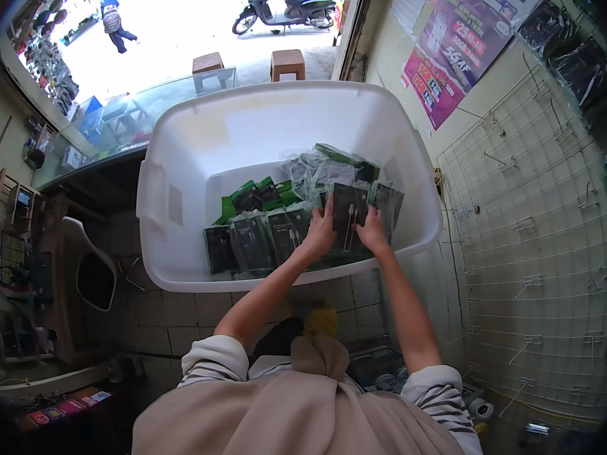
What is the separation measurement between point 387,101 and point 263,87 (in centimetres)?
35.5

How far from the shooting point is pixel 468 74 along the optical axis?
515 millimetres

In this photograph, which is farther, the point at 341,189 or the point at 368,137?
the point at 368,137

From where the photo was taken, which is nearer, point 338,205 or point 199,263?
point 338,205

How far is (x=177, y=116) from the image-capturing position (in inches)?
21.48

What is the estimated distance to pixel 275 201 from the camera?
0.790 m

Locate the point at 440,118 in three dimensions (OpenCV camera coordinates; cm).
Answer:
(56.4, -44.6, 76.1)

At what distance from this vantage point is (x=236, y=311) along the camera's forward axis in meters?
0.340

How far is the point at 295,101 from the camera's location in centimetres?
61.6

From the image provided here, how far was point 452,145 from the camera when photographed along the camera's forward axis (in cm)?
71.9

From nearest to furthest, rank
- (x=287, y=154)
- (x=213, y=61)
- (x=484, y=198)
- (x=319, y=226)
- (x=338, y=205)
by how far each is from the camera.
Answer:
(x=319, y=226) → (x=338, y=205) → (x=484, y=198) → (x=287, y=154) → (x=213, y=61)

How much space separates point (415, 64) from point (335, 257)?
0.952 m

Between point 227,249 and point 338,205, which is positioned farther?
point 227,249

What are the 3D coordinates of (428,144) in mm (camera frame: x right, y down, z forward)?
(563, -371, 891)

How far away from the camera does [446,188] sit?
816 millimetres

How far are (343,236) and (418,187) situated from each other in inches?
9.68

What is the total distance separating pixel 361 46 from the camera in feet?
3.811

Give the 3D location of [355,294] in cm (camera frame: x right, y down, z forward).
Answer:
(39.4, 51.2, 170.8)

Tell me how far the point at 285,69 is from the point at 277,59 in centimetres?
12.4

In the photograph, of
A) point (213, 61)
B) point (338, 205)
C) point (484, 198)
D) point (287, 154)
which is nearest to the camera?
point (338, 205)

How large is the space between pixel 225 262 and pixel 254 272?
0.448ft

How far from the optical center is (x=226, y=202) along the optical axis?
83.9 centimetres

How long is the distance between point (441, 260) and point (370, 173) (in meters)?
0.535
